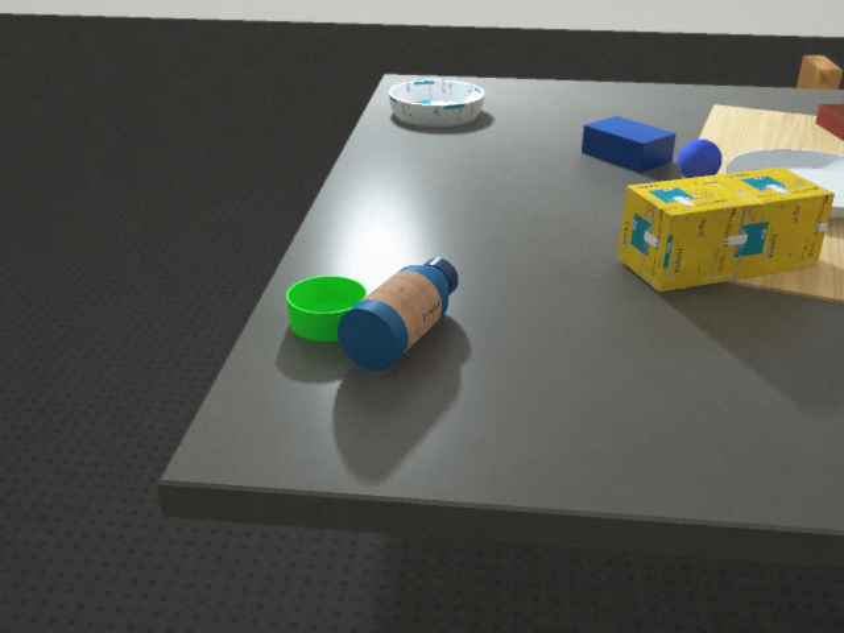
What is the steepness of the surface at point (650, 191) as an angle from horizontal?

approx. 1°

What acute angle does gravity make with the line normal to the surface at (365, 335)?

approx. 90°

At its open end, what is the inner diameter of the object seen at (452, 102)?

approx. 11.3 centimeters

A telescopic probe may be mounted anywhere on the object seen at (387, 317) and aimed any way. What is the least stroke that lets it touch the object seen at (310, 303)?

approx. 0.7 centimeters

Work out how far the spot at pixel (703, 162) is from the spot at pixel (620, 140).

approx. 9.9 centimeters

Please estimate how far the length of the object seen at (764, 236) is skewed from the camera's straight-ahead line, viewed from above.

approx. 71°

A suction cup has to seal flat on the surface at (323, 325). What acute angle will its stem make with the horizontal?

approx. 3°

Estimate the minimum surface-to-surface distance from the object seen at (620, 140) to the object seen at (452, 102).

approx. 15.7 centimeters

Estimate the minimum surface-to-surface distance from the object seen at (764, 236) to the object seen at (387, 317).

approx. 15.6 centimeters

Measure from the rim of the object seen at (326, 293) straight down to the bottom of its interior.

approx. 2.1 centimeters

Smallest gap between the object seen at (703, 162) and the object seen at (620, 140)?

approx. 3.3 centimeters

